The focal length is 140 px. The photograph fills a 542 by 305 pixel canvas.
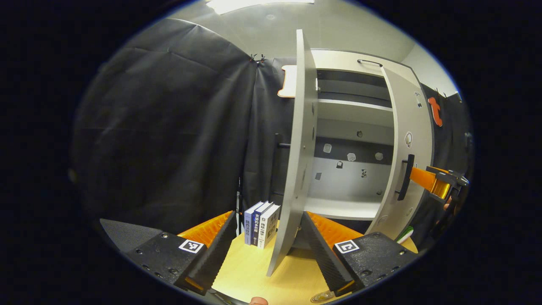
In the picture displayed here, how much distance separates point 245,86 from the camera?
29.97 inches

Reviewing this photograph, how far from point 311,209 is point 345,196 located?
0.928ft

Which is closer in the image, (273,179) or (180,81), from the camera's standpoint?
(180,81)

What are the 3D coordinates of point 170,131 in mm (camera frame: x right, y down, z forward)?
(-393, -105, 423)

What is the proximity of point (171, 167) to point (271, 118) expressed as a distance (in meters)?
0.643

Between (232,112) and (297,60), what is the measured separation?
1.906 feet

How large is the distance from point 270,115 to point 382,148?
2.291ft

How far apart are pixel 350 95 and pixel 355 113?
0.702 feet

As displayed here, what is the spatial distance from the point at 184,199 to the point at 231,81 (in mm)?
733

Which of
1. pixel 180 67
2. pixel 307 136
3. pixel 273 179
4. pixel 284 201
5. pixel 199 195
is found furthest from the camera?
pixel 273 179

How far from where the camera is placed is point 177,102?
0.413 m

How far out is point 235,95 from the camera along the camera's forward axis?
69.3 centimetres

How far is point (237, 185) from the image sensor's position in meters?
0.809

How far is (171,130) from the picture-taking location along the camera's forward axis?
0.426 m

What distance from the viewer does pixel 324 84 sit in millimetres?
519

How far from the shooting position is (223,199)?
71.2cm

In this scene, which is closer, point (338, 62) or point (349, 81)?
point (338, 62)

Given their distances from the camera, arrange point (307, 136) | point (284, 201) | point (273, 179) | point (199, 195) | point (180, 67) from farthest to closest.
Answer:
point (273, 179) → point (199, 195) → point (180, 67) → point (307, 136) → point (284, 201)

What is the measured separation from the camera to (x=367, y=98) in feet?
1.760

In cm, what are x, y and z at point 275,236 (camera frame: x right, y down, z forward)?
(2.7, 54.3, 66.6)

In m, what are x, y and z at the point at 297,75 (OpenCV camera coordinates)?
(0.047, -0.153, 0.191)

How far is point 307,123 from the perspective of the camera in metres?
0.228
